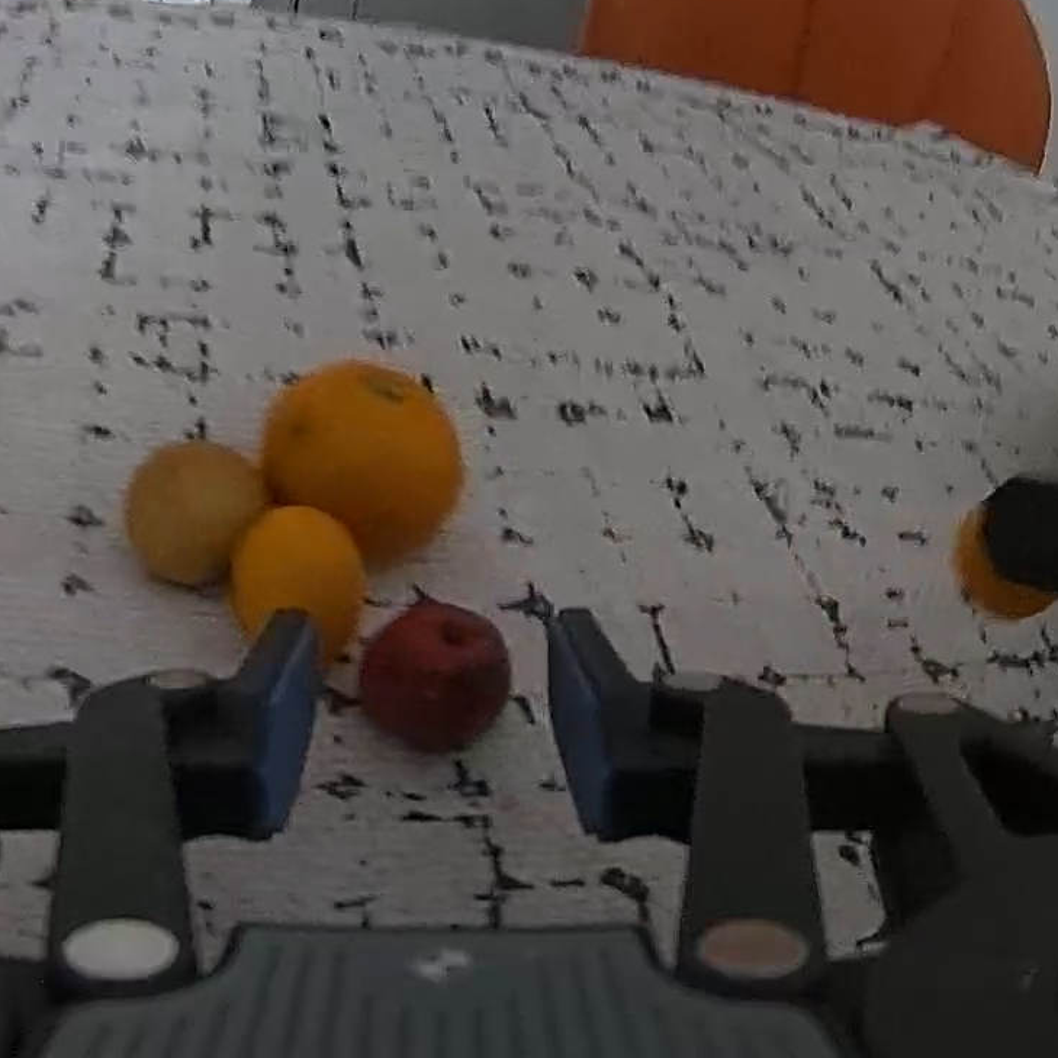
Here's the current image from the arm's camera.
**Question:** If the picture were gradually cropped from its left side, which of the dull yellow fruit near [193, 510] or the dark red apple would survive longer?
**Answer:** The dark red apple.

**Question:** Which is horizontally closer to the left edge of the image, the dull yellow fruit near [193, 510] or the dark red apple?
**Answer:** The dull yellow fruit.

